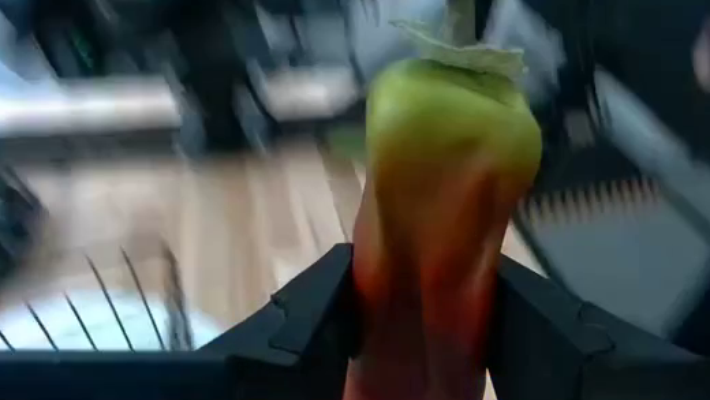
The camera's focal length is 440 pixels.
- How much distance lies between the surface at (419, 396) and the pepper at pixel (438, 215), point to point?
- ~4.0 centimetres
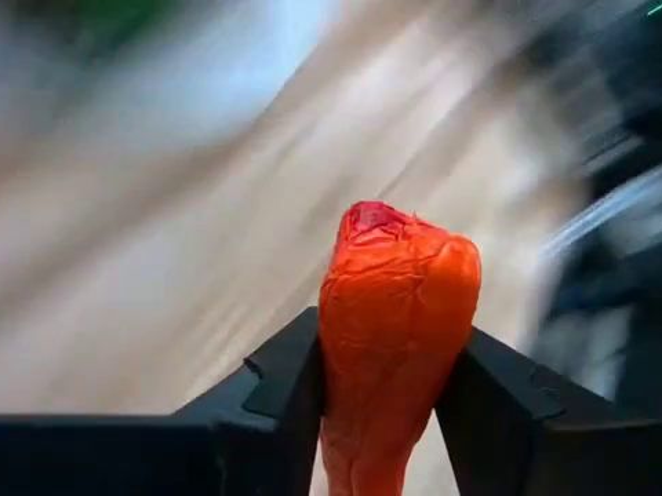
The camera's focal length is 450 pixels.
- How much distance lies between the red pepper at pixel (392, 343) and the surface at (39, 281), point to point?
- ~18.6 centimetres
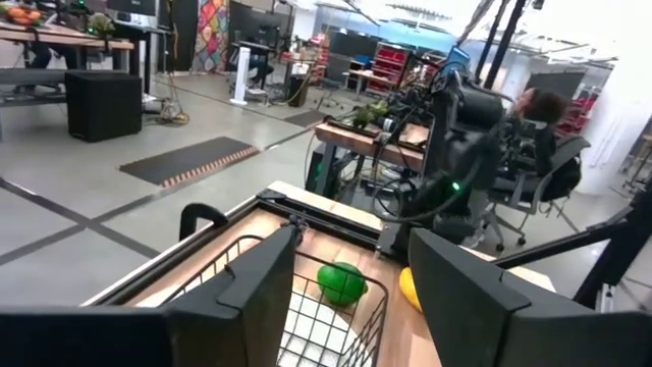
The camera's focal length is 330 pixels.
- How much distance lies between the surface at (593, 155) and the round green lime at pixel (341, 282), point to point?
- ~505.2 centimetres
